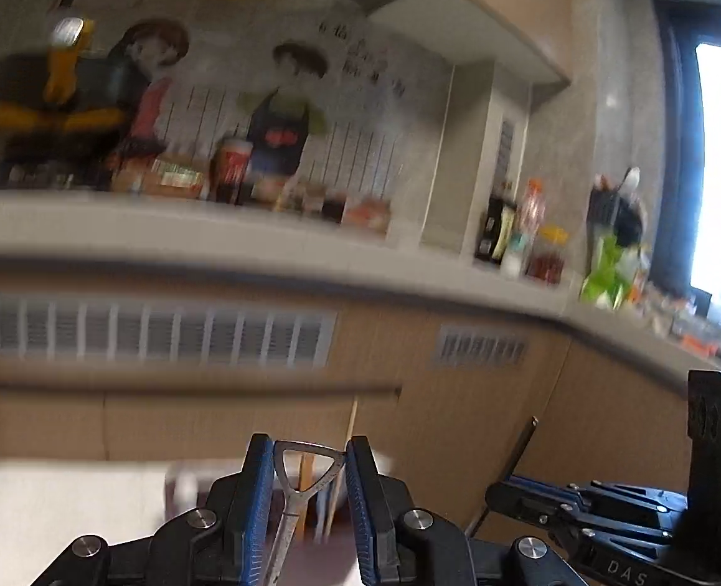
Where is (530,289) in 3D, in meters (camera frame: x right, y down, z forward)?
(0.323, -0.015, 0.677)

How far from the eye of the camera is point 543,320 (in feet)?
2.57

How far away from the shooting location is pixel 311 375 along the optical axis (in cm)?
51.2

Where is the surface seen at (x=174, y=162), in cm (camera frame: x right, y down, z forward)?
(-44.5, -33.7, 83.2)

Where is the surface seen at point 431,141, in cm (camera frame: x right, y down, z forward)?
(24.7, -50.7, 120.1)

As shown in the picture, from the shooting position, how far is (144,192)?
0.81 metres

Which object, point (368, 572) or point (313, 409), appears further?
point (313, 409)

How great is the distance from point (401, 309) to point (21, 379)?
1.719ft

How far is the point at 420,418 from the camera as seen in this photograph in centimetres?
65.4

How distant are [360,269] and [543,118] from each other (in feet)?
3.38

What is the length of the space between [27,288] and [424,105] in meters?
1.20

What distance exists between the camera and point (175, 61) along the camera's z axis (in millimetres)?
757

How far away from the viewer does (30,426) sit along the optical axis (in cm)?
32.0

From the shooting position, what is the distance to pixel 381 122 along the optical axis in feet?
3.59

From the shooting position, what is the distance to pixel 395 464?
2.156ft

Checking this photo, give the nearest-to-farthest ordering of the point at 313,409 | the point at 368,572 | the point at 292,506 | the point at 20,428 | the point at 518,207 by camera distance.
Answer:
the point at 368,572 → the point at 292,506 → the point at 20,428 → the point at 313,409 → the point at 518,207

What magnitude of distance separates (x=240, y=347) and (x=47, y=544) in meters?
0.33

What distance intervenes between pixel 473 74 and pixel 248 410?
3.955 ft

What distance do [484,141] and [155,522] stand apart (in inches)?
47.24

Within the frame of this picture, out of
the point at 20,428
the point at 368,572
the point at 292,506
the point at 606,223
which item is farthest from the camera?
the point at 606,223

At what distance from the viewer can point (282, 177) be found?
38.95 inches

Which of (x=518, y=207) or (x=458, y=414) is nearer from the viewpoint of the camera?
(x=458, y=414)

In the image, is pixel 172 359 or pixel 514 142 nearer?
pixel 172 359
